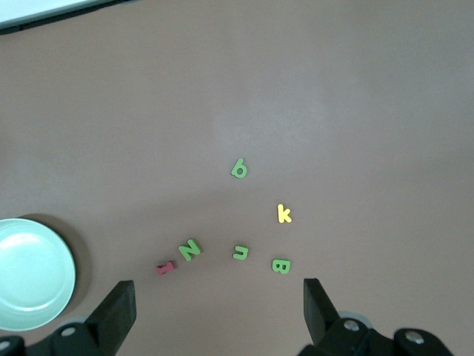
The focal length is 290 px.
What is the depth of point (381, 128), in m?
0.513
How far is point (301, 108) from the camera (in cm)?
51.0
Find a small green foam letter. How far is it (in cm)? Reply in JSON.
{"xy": [193, 248], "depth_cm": 51.6}
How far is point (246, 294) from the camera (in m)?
0.528
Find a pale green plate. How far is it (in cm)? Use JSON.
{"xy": [37, 261], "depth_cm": 51.5}
